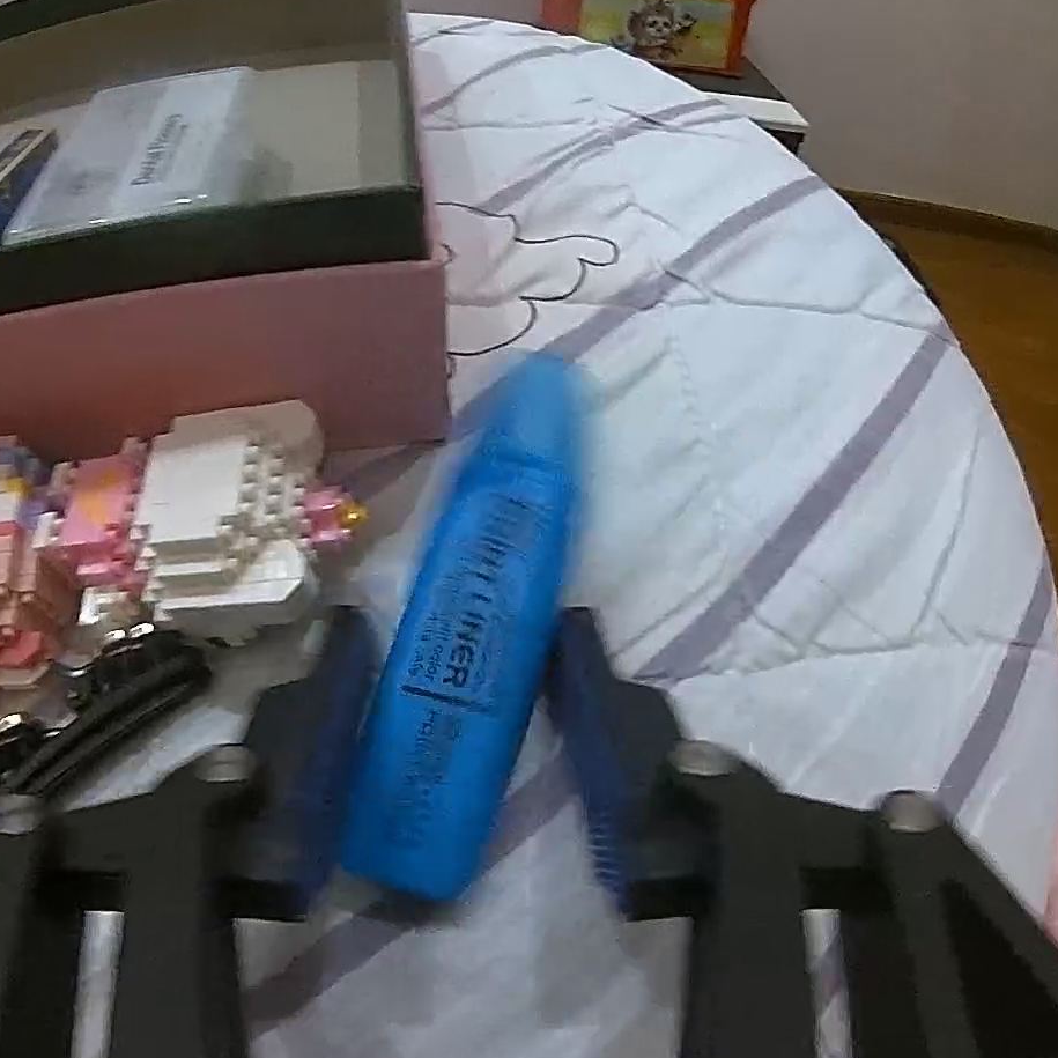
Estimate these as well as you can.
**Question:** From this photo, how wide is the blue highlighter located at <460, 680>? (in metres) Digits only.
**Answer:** 0.023

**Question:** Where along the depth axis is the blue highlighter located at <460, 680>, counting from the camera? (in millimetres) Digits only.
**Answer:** 103

